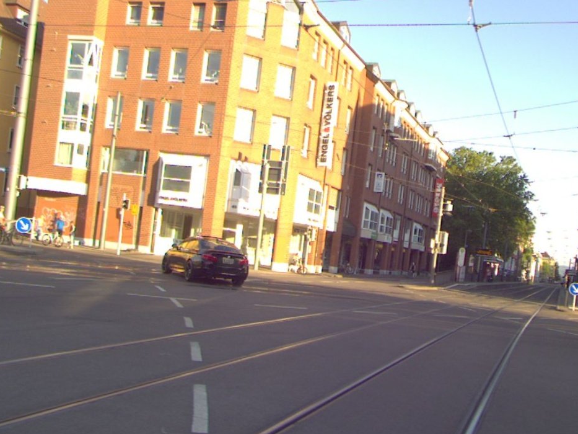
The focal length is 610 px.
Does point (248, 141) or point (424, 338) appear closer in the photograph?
point (424, 338)

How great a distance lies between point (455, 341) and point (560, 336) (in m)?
5.07

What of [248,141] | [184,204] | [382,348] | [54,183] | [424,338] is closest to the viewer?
[382,348]

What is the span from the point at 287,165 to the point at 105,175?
13016 millimetres

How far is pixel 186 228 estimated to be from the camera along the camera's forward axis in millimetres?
53478

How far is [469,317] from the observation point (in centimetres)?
1875

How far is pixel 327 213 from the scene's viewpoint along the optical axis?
47249 millimetres

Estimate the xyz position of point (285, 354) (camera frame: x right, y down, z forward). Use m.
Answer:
(-0.05, 1.87, 8.57)

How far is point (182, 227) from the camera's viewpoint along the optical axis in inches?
1811

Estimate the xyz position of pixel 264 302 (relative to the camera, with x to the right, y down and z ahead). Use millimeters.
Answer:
(-600, 2125, 15632)

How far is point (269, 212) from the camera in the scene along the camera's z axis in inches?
1578

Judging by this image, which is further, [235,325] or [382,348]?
[235,325]

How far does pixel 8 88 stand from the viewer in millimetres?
50699

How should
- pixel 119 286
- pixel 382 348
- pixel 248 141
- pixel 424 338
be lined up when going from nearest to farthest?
pixel 382 348 → pixel 424 338 → pixel 119 286 → pixel 248 141

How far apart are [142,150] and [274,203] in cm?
930

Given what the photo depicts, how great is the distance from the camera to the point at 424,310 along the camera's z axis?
19337 mm

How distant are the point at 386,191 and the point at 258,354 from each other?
55084 millimetres

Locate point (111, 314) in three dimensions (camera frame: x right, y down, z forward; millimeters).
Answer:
(-2920, 1568, 10397)

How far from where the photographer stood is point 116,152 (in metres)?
44.0

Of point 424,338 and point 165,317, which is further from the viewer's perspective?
point 424,338

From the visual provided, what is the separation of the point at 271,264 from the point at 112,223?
1079 cm

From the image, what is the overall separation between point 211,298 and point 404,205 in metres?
55.0

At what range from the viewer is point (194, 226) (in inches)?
1752
